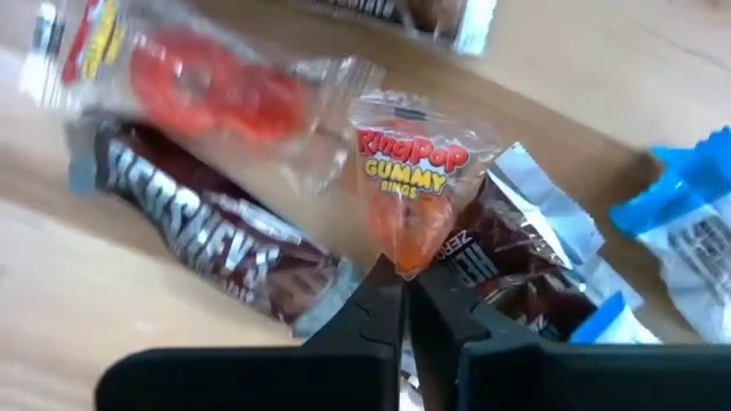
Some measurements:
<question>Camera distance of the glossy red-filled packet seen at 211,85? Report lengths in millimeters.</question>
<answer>I'd estimate 97 millimeters.</answer>
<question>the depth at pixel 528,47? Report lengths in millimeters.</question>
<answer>It's about 97 millimeters away.</answer>
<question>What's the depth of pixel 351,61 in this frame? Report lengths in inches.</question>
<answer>Maybe 3.8 inches.</answer>
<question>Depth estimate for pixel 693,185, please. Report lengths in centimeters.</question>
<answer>I'd estimate 8.8 centimeters.</answer>
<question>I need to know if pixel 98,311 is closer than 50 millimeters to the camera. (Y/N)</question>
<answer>N</answer>
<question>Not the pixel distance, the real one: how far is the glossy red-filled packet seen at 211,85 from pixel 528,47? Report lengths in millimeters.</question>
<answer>They're about 83 millimeters apart.</answer>
